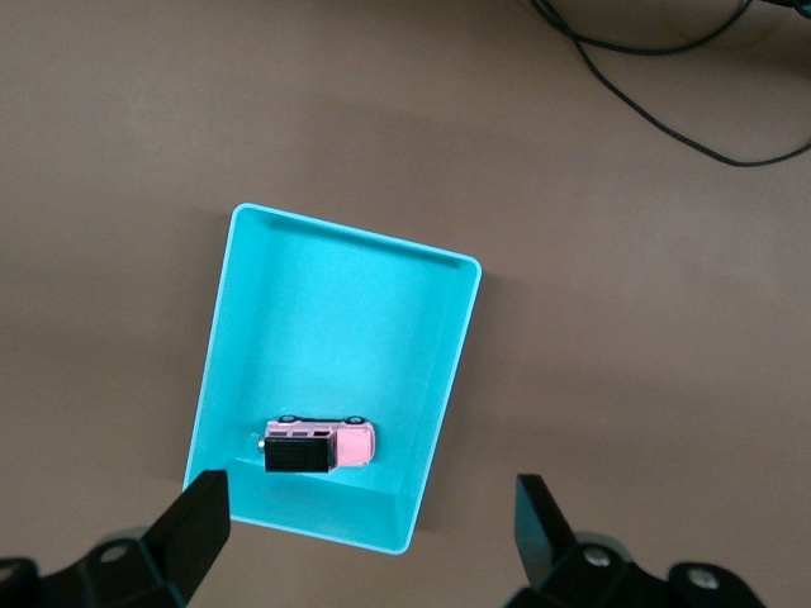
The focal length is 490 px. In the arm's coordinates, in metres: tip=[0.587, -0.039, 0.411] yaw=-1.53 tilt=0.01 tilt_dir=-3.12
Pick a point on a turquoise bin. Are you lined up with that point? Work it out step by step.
Turquoise bin: pixel (342, 322)
Spot straight below the gripper: (396, 313)
Gap right in the picture ≈ -0.062 m
Gap up in the picture ≈ -0.010 m
Picture right, in the arm's axes = (cos(yaw), sin(yaw)) = (cos(-1.53), sin(-1.53)) = (0.041, -0.999)
Picture up, in the arm's axes = (-sin(yaw), cos(yaw)) = (0.999, 0.041)
Move = gap right × picture right + gap up × picture up = -0.062 × (0.041, -0.999) + (-0.010) × (0.999, 0.041) = (-0.013, 0.062) m
New position = tip + move = (0.587, -0.039) + (-0.013, 0.062) = (0.574, 0.023) m
Length of the move = √((-0.013)² + 0.062²) = 0.063 m
Lined up (within 0.02 m)? 0.063 ≥ 0.02, so no
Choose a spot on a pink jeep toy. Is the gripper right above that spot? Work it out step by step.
Pink jeep toy: pixel (297, 443)
Spot straight below the gripper: (396, 313)
Gap right in the picture ≈ -0.110 m
Gap up in the picture ≈ -0.138 m
Picture right, in the arm's axes = (cos(yaw), sin(yaw)) = (cos(-1.53), sin(-1.53)) = (0.041, -0.999)
Picture up, in the arm's axes = (-sin(yaw), cos(yaw)) = (0.999, 0.041)
Move = gap right × picture right + gap up × picture up = -0.110 × (0.041, -0.999) + (-0.138) × (0.999, 0.041) = (-0.142, 0.104) m
New position = tip + move = (0.587, -0.039) + (-0.142, 0.104) = (0.445, 0.065) m
Length of the move = √((-0.142)² + 0.104²) = 0.176 m
Lined up (within 0.02 m)? 0.176 ≥ 0.02, so no
